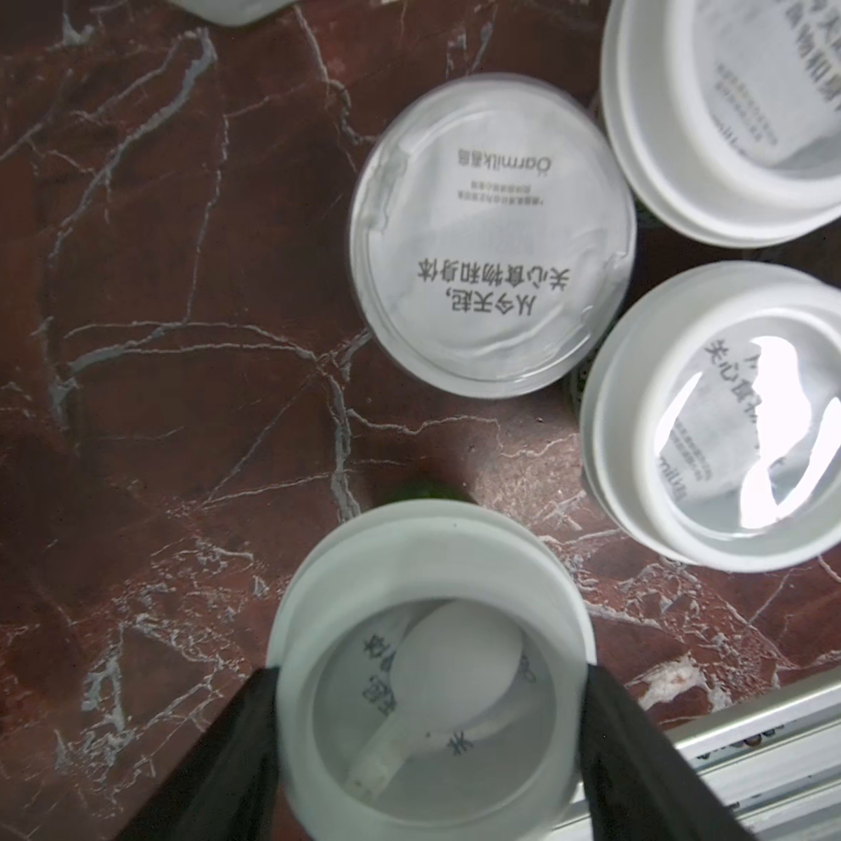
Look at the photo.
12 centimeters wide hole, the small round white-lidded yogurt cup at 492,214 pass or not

yep

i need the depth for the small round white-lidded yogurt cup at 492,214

12 centimeters

